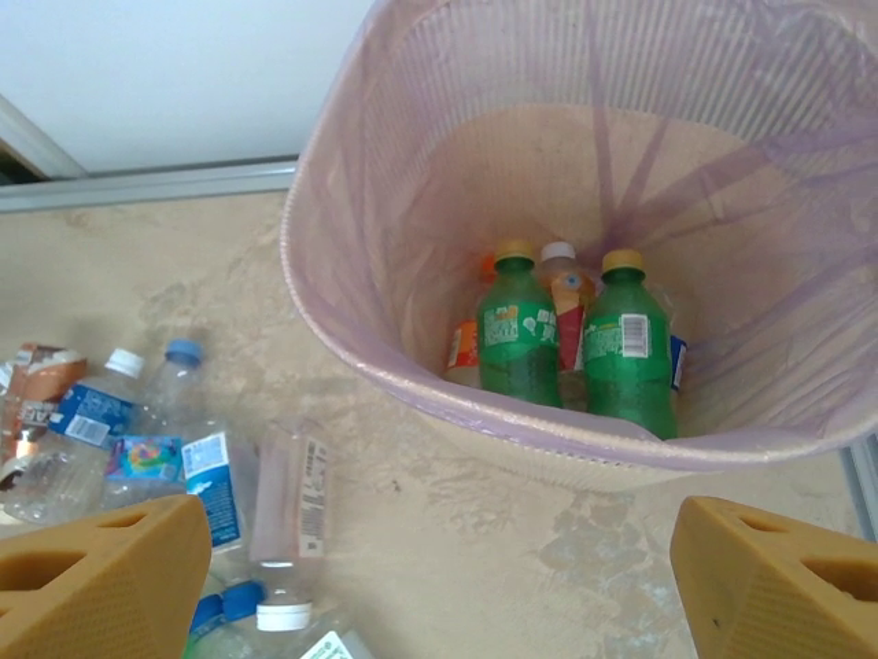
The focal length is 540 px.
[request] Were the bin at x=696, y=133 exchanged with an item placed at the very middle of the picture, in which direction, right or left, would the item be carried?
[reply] right
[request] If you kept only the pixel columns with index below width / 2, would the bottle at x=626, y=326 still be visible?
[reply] no
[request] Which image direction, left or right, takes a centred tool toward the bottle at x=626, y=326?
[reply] right
